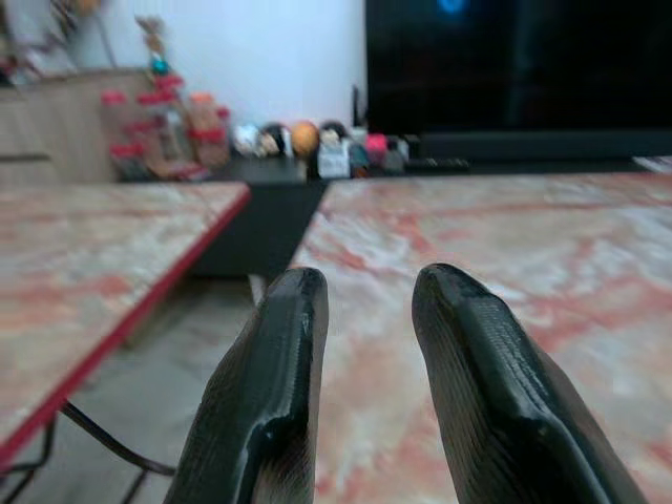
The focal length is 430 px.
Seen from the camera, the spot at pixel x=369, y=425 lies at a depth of 30.1 centimetres.
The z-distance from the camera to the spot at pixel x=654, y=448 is 26.6 centimetres.
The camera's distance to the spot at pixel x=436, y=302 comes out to 8.4 centimetres.
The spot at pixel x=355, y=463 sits 27.6 centimetres from the camera.
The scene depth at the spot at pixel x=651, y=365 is 32.6 centimetres.
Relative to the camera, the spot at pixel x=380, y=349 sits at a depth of 37.2 centimetres.
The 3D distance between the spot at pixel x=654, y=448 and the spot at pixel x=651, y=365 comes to 8.2 centimetres.
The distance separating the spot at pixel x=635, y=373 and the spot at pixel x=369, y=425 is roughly 20.6 centimetres.
